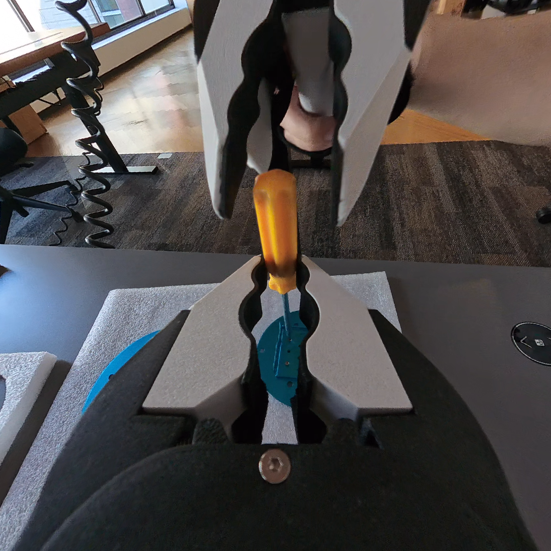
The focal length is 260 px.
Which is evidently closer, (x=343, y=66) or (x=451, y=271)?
(x=343, y=66)

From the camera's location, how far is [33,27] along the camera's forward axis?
10.365 feet

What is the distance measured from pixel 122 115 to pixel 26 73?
1.95 meters

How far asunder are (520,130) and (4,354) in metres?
0.47

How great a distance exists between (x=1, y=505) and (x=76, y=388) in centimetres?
7.6

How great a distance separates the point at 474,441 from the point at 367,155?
8.6 centimetres

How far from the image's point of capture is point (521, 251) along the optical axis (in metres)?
1.08

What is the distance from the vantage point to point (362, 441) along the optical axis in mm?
61

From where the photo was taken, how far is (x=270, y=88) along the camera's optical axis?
0.429ft

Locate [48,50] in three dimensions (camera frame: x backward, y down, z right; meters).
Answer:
(-1.116, -0.903, -0.906)

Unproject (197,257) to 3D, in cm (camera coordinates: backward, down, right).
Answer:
(-30.1, -2.0, -8.7)

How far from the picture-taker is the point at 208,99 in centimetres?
10.2

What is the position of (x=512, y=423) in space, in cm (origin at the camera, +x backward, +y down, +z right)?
(-16.0, 9.4, 15.1)

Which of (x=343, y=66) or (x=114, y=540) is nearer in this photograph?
(x=114, y=540)

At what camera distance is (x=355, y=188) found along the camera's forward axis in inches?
3.51

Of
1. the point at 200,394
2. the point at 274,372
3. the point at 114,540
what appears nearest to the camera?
the point at 114,540

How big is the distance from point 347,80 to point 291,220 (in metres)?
0.05

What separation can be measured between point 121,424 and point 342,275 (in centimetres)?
21.6

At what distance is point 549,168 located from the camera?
1.38 meters

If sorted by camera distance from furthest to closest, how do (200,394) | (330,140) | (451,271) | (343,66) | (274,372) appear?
(451,271)
(274,372)
(330,140)
(343,66)
(200,394)

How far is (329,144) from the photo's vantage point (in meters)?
0.18

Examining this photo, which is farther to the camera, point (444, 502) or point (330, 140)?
point (330, 140)

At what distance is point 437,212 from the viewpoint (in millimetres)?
1295
